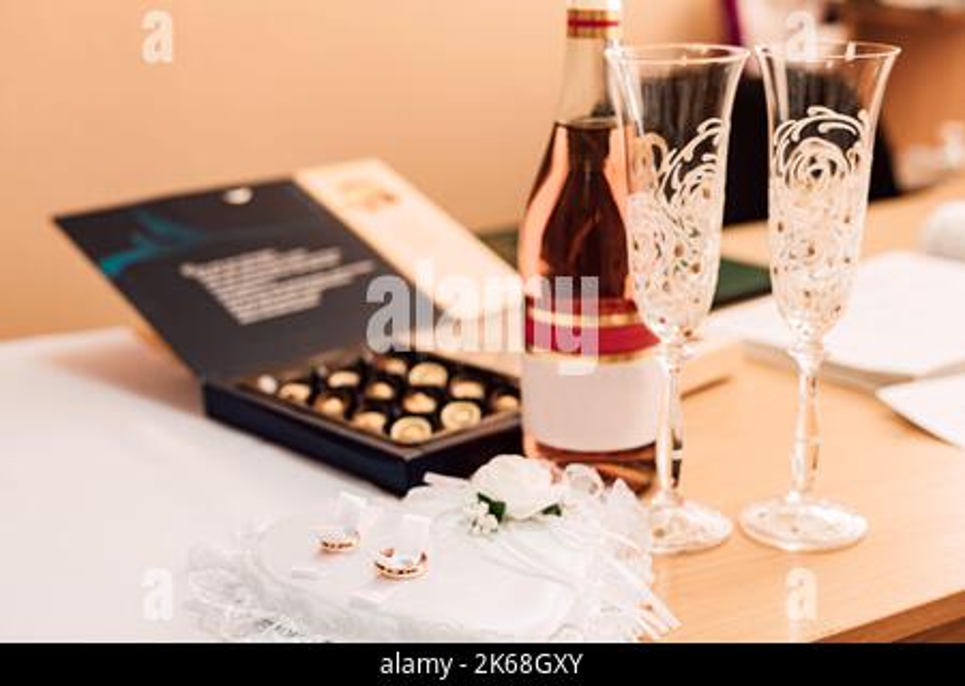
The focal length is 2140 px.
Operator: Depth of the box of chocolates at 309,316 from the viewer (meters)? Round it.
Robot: 1.34 m.
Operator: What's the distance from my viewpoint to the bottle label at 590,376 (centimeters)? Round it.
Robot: 106 cm.
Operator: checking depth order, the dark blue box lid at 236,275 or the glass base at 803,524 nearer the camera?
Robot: The glass base.
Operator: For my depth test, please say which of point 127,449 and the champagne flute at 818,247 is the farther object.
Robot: Point 127,449.
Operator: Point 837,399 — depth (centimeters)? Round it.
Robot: 124 cm.
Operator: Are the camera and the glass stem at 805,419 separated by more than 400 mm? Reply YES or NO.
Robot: YES.
